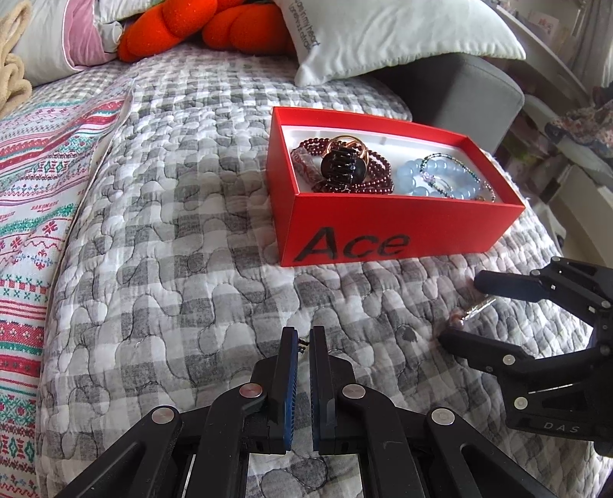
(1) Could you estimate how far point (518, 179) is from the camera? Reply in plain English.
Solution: About 1.125 m from the camera.
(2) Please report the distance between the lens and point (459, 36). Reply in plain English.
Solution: 0.282 m.
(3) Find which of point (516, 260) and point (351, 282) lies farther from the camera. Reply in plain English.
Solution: Point (516, 260) is farther.
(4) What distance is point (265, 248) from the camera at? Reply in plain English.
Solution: About 0.173 m.
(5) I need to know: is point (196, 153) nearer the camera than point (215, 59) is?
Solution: Yes.
